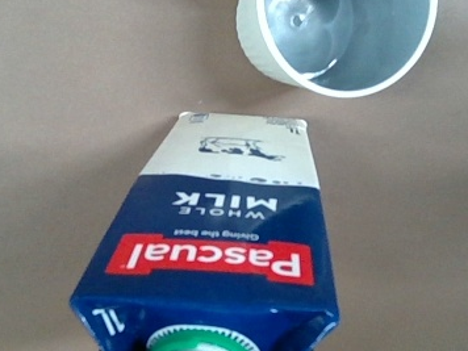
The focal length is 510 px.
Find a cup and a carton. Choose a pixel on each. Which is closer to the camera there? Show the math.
Cup: pixel (337, 5), depth: about 30.8 cm
Carton: pixel (203, 297), depth: about 12.5 cm
Compare the depths: 12.5 < 30.8
Closer to the camera: carton
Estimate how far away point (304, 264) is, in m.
0.14
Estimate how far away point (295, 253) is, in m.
0.14
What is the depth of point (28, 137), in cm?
30.8
